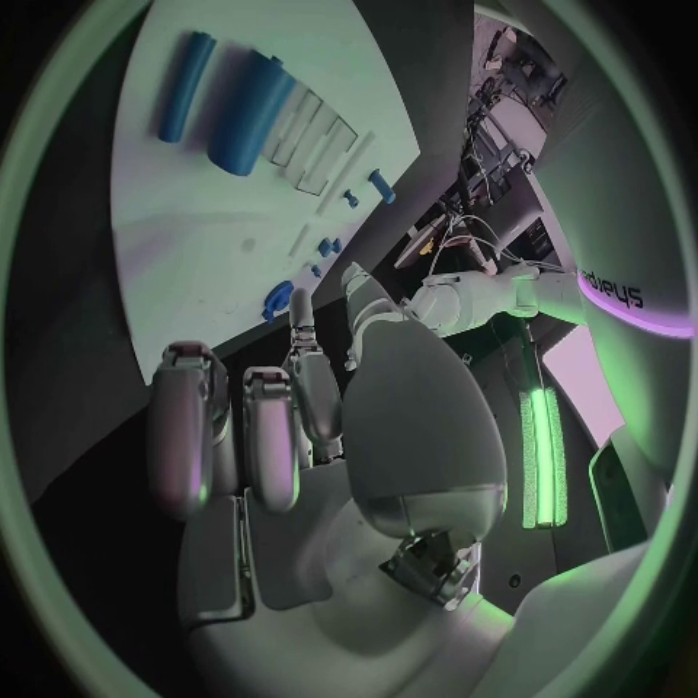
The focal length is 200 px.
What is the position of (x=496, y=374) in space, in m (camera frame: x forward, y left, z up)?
(2.272, -2.175, -0.298)

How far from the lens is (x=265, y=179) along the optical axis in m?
0.142

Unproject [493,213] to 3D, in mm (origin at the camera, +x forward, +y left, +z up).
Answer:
(1031, -1078, 780)

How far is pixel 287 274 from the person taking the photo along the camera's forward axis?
0.312 meters

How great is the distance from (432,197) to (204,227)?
674mm

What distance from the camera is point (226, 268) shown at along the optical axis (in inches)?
7.46

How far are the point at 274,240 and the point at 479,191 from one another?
64.29 inches

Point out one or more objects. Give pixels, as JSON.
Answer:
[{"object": "cylinders", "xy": [247, 109]}]

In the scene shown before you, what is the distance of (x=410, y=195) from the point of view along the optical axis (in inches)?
16.53

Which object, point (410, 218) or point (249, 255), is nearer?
point (249, 255)

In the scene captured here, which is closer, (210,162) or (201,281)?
(210,162)

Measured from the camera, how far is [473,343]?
9.077ft

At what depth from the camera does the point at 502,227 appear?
1015mm

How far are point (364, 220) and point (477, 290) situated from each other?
0.275 meters

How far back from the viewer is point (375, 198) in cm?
30.9

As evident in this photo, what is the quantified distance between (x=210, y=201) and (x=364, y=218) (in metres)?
0.298

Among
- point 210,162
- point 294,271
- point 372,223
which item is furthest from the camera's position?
point 372,223

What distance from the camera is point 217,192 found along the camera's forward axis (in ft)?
0.383
